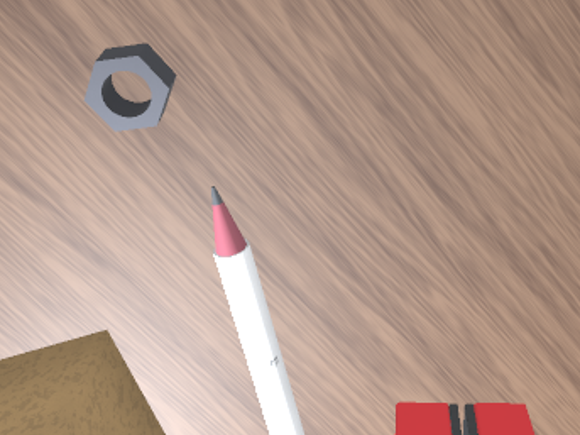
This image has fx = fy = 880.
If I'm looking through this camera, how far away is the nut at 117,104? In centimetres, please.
Approx. 30.9 centimetres
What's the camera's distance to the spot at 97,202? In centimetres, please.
Approx. 33.7 centimetres
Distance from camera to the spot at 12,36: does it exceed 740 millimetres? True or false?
False
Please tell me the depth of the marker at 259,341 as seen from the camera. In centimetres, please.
Approx. 34.7 centimetres
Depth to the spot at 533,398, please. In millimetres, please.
Approx. 369 millimetres
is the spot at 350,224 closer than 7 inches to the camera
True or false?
False
